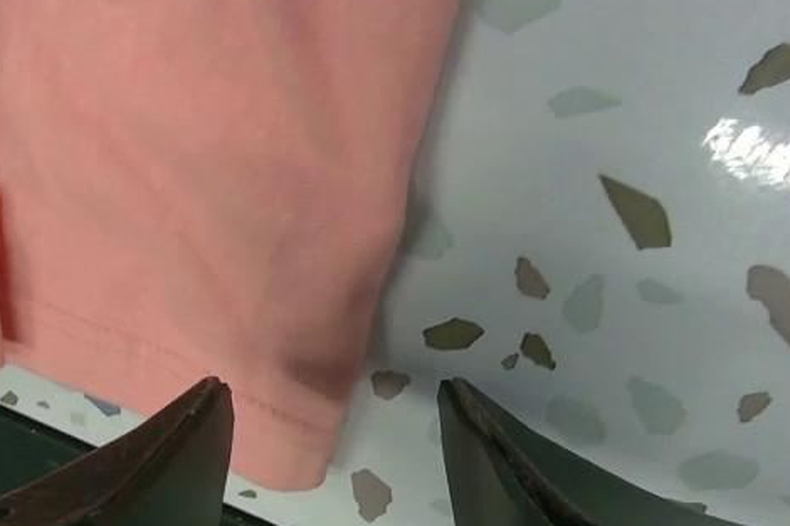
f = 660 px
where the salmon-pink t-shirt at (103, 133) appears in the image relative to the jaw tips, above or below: above
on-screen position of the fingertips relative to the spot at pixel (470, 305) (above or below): below
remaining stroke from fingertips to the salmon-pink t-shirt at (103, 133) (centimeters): 4.9
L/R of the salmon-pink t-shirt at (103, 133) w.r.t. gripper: left
